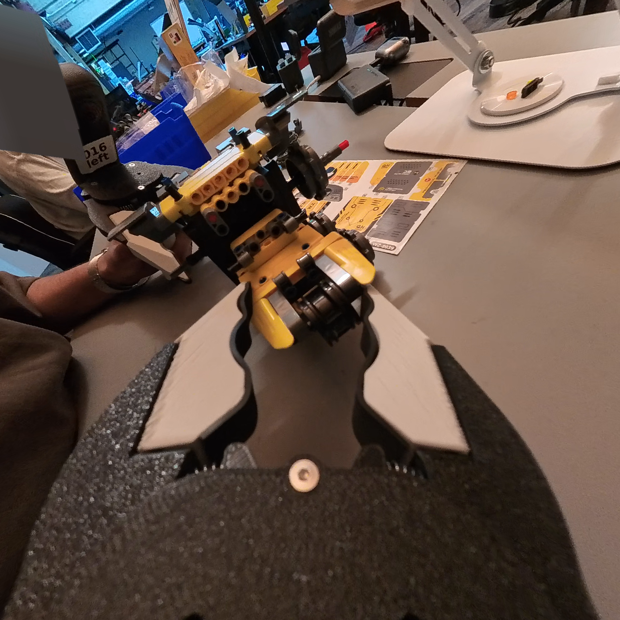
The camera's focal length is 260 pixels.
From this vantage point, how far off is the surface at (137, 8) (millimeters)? 4270 mm.
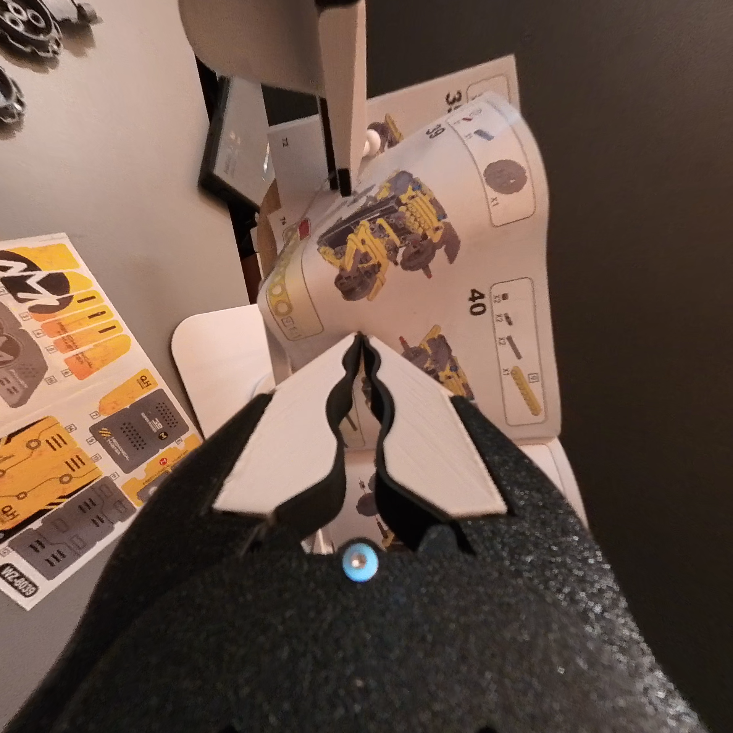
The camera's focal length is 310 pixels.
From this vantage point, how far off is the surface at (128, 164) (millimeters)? 236 mm.
